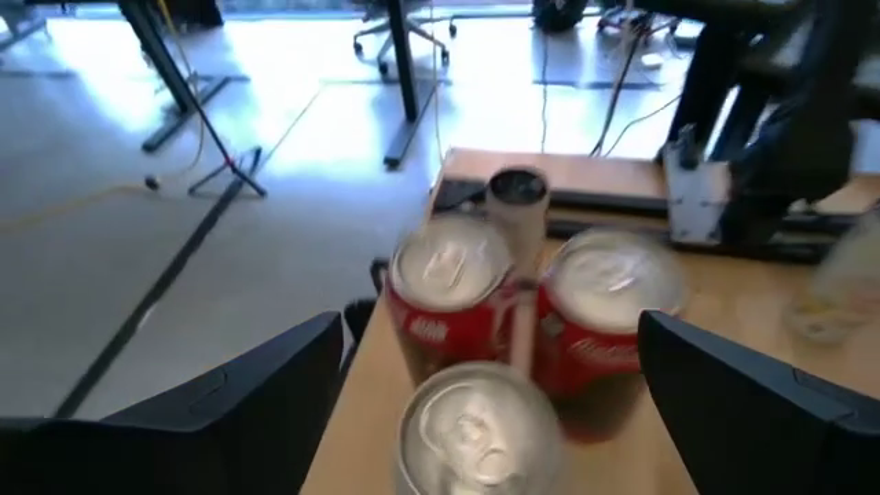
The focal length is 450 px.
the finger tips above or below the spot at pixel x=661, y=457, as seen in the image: above
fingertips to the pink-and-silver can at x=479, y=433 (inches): 3
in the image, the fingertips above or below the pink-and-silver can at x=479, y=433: above
